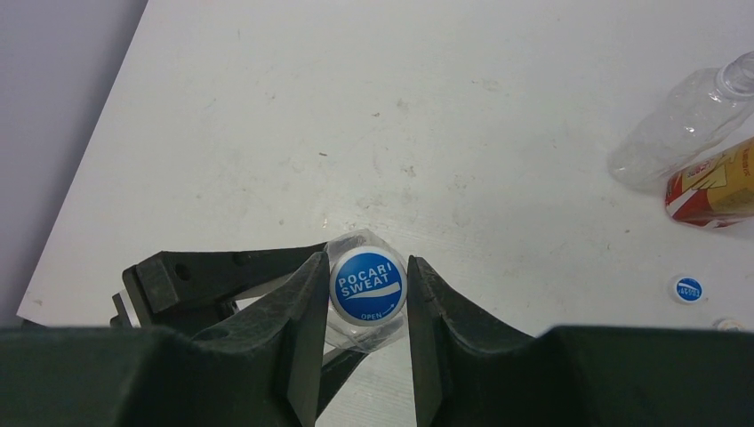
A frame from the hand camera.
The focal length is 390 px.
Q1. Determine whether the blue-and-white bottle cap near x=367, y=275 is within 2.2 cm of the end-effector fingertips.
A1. Yes

